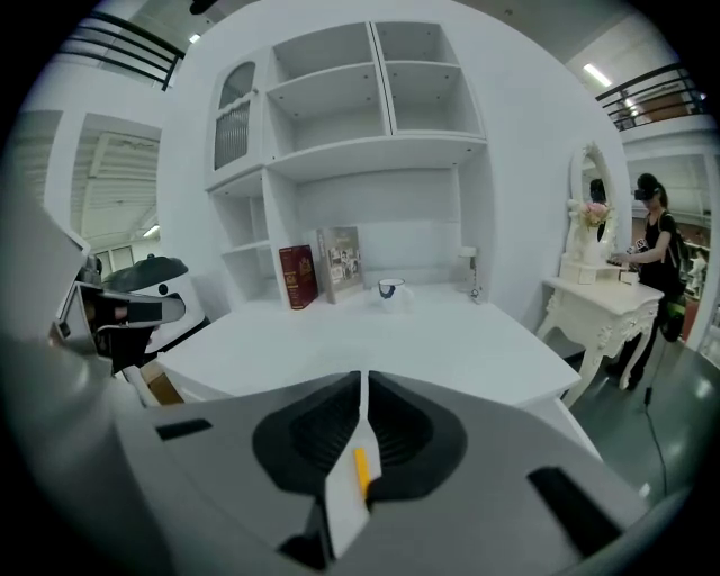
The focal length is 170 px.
**Order pixel (225, 311) and pixel (336, 165) by distance to the camera: which is closest? Use a full sentence.**
In this photo, of pixel (225, 311) and pixel (336, 165), the one closer to the camera is pixel (336, 165).

**Given pixel (333, 244) and pixel (332, 207), return the one farther from the camera. Use a full sentence.**
Of pixel (333, 244) and pixel (332, 207), the more remote from the camera is pixel (332, 207).

**I want to know how far pixel (488, 329) is from the camera. Use a full sentence.**
Judging by eye, pixel (488, 329) is 0.362 m from the camera.

**Tell me how far into the scene pixel (216, 191) sits, measured from the camera. Tell me briefly.**
Pixel (216, 191) is at a depth of 0.482 m.

**How far is pixel (424, 276) from where the picture was taken? Use a full sentence.**
From where the picture was taken, pixel (424, 276) is about 0.732 m away.

